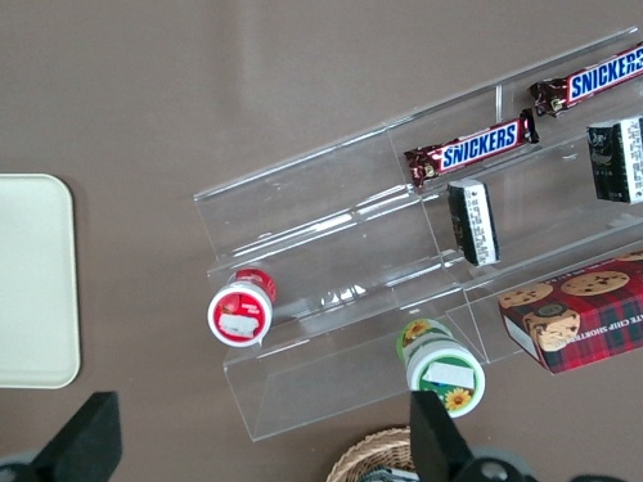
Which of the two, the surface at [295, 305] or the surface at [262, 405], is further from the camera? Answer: the surface at [295, 305]
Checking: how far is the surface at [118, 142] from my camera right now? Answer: 56.9 cm
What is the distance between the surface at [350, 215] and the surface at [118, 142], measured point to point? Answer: 27.6 cm
